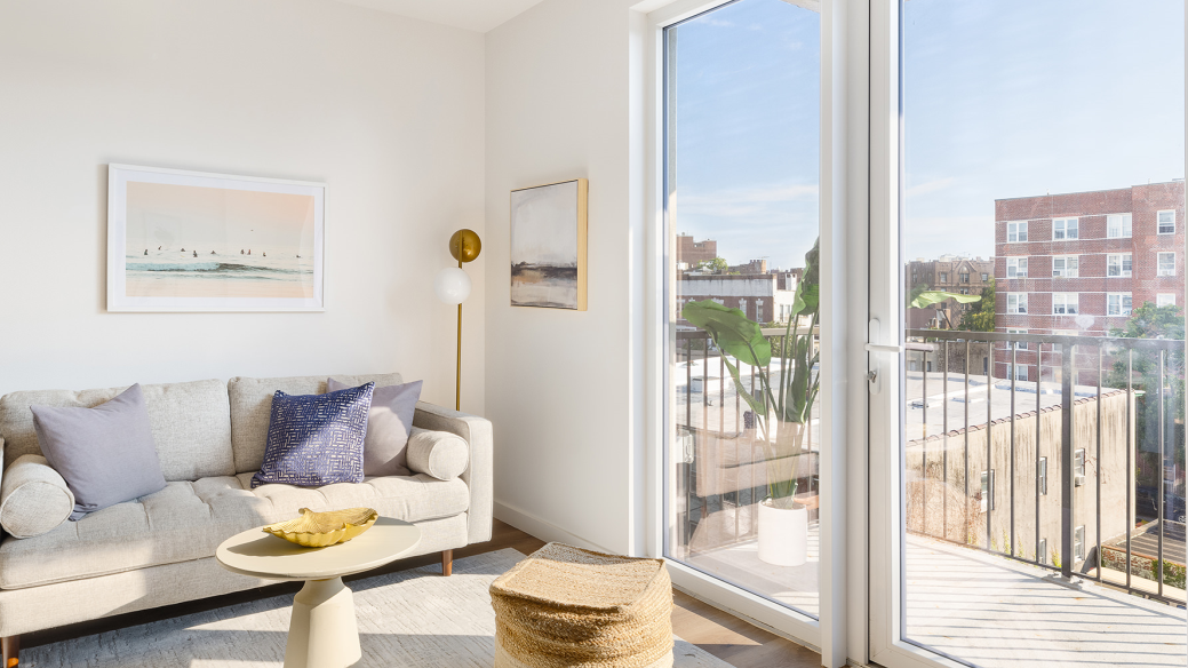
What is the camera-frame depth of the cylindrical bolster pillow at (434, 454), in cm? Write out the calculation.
Edge pixels: (406, 454), (469, 454)
Real size parallel to the image plane ≈ 27.5 cm
Size in the image = 469 − 406 = 63 px
Focal length ≈ 800 px
Depth = focal length × real size ÷ size in the image = 800 × 27.5 ÷ 63 = 349.2 cm
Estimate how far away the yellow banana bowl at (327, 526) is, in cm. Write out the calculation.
Edge pixels: (263, 527), (369, 526)
Real size parallel to the image plane ≈ 33.4 cm
Size in the image = √((369 − 263)² + (527 − 526)²) = 106 px
Depth = focal length × real size ÷ size in the image = 800 × 33.4 ÷ 106 = 252.1 cm
